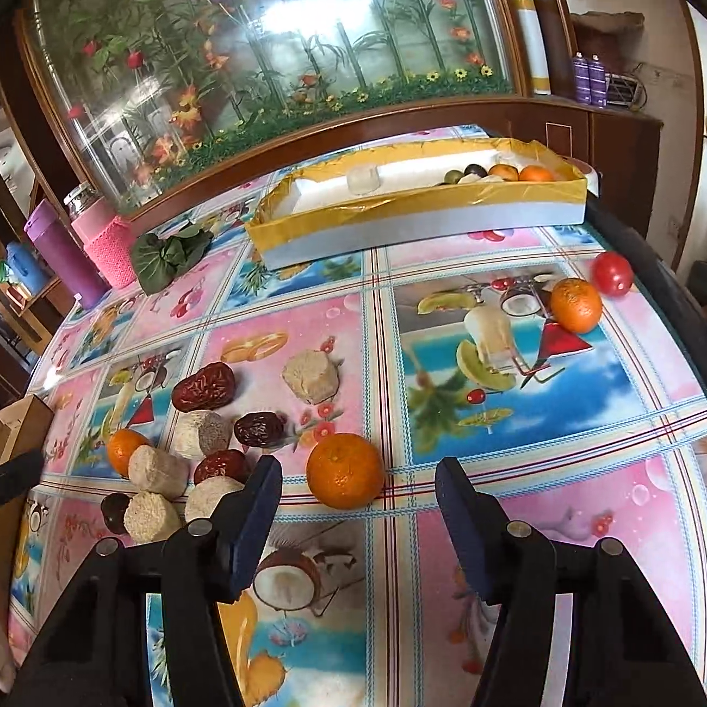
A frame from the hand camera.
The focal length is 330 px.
If a cloth were dragged sideways across the view toward the right, which would be the final one it met, the red fruit seen at [611, 271] or the purple flask seen at [85, 285]?
Answer: the red fruit
In an upside-down mirrored copy of this picture, flipped only top to bottom, which half holds the purple flask seen at [85, 285]: right or left?
Answer: left
Does the small orange seen at [345, 467] fall short of being as far from the camera as the purple flask seen at [85, 285]?
Answer: yes
Ranked by vertical place in the image, with rank 1 nearest the top edge, which of the red fruit seen at [611, 271] or the small orange seen at [345, 467] has the lower-numbered rank?
Answer: the red fruit
If a depth map placed the red fruit seen at [611, 271] at the distance where the purple flask seen at [85, 285] really is, would the mapped distance for the red fruit seen at [611, 271] be too high or too low?
Answer: too high
To lose sight of the red fruit seen at [611, 271] as quickly as possible by panning, which way should the camera go, left or right?
Answer: left
